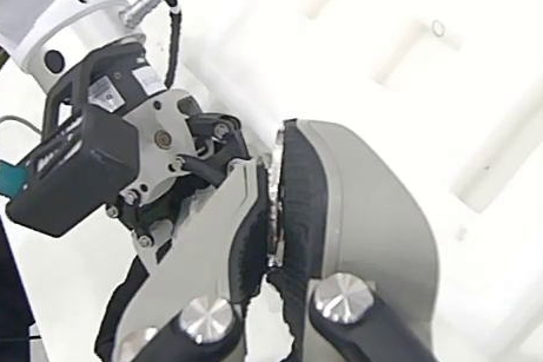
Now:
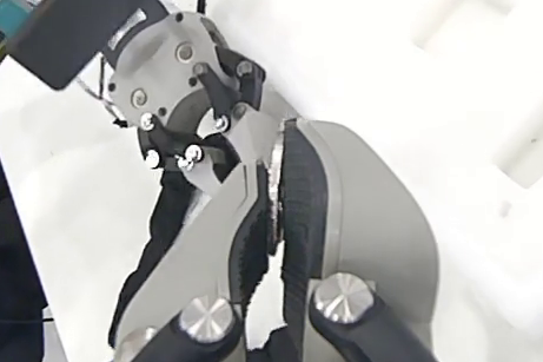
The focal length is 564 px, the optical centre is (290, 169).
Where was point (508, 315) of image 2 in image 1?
[466, 330]
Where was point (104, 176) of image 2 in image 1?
hidden
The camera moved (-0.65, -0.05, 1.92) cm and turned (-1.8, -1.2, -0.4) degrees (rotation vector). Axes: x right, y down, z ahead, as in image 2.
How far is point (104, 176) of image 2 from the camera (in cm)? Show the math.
Same point in image 1: hidden, so can't triangulate
Estimated depth ≈ 51.2 cm
